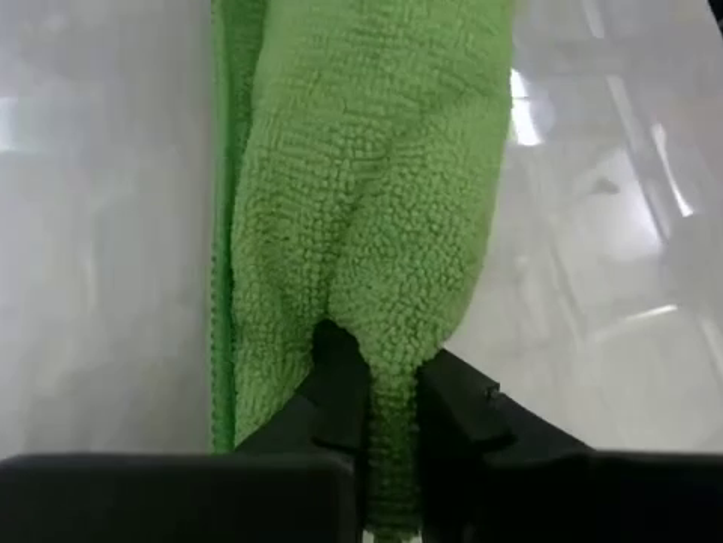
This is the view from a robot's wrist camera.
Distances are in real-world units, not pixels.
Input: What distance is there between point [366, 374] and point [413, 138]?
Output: 4.0cm
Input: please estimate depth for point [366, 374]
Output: 8.2cm
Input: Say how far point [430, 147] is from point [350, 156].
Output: 1.3cm
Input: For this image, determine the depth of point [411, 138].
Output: 7.9cm
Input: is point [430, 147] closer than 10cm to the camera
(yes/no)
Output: yes
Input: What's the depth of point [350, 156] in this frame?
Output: 8.0cm
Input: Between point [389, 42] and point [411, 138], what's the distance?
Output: 1.7cm
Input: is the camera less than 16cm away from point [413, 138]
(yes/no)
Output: yes
